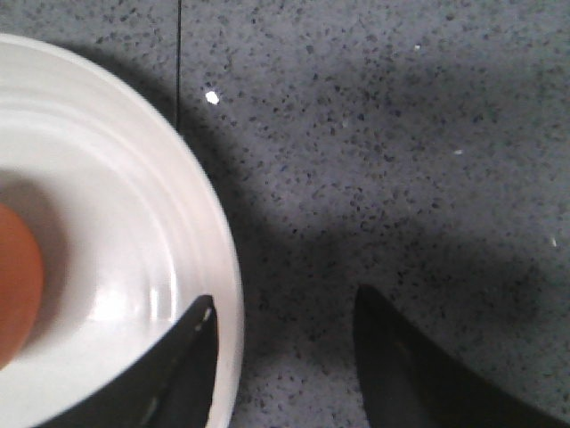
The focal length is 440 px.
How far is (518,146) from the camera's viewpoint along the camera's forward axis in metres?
0.175

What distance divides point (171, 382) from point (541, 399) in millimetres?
160

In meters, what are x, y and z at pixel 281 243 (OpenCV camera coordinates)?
(0.000, 0.016, 0.176)

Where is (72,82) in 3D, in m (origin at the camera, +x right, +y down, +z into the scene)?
(-0.077, -0.044, 0.162)

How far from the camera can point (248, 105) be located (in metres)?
0.179

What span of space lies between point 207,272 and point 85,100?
0.259 feet

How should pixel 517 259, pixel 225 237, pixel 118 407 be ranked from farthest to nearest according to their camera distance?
pixel 517 259, pixel 225 237, pixel 118 407

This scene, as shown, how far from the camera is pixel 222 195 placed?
17.8 centimetres

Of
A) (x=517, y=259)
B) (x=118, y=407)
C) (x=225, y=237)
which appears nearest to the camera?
(x=118, y=407)

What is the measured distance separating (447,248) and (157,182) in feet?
0.384

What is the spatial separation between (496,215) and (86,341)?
0.557ft

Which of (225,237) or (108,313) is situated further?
(108,313)

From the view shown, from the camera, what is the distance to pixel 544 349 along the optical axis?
0.172 metres

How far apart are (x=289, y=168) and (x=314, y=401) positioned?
0.092 meters

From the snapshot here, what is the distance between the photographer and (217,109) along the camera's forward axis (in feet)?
0.588

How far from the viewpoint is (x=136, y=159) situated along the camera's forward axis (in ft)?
0.565

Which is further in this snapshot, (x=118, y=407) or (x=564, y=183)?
(x=564, y=183)

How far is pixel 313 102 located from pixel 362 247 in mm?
61

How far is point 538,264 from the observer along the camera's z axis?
17.3cm

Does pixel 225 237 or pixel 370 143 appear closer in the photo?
pixel 225 237

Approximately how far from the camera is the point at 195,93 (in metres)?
0.180

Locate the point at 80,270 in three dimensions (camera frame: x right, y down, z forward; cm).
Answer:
(-8.1, 2.7, 17.8)

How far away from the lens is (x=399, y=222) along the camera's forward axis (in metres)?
0.175
